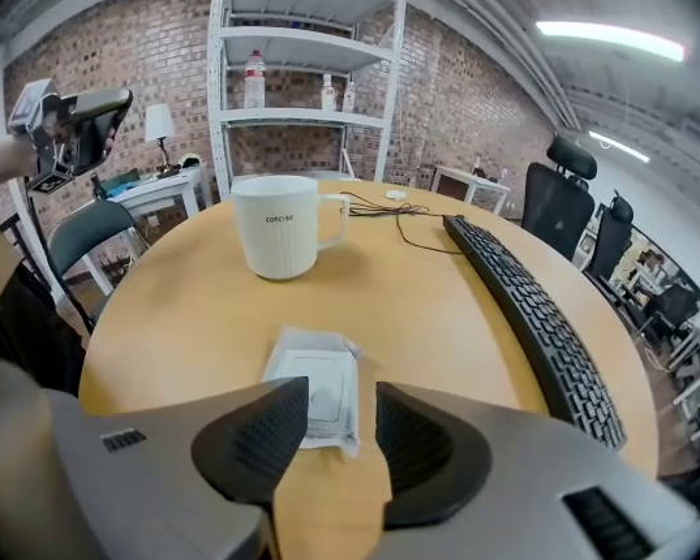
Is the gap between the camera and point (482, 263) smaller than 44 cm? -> yes
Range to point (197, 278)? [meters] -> about 0.201 m
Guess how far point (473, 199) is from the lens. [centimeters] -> about 251.6 cm
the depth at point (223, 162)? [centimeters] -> about 75.8 cm
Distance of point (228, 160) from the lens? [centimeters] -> about 113.2 cm
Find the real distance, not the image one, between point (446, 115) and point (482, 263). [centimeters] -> about 229.0 cm
